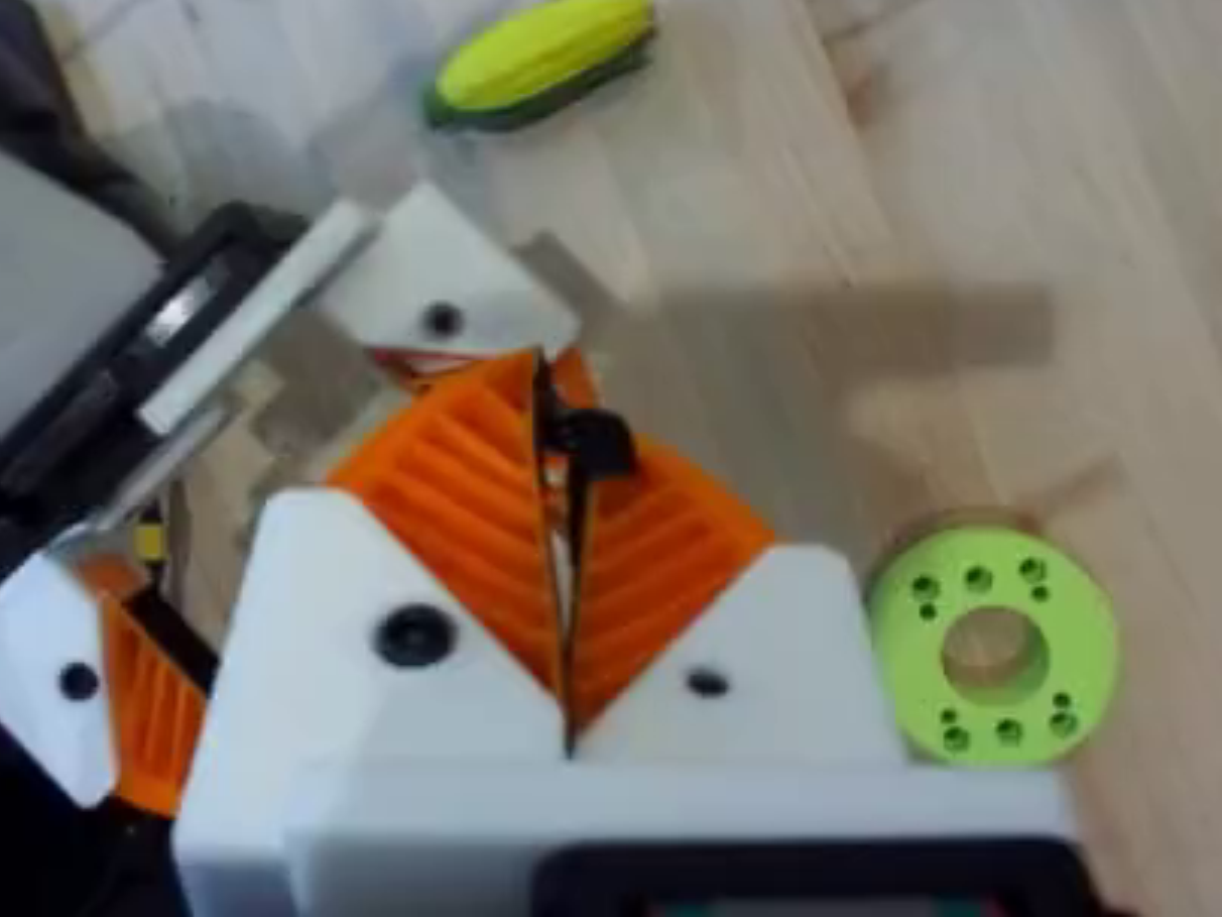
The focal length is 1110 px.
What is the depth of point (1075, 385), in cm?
41.2
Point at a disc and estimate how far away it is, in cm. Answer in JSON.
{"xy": [990, 646], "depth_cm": 41.9}
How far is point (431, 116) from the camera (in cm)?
41.4
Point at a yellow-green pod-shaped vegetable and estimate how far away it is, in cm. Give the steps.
Location: (539, 52)
Opposite edges: (426, 120), (650, 0)
Apparent span = sqrt((650 - 426)**2 + (120 - 0)**2) = 254 px
Real span ~ 9.3 cm
Depth = focal length * real span / apparent span = 1110 * 9.3 / 254 = 40.6 cm
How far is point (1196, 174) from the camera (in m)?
0.402
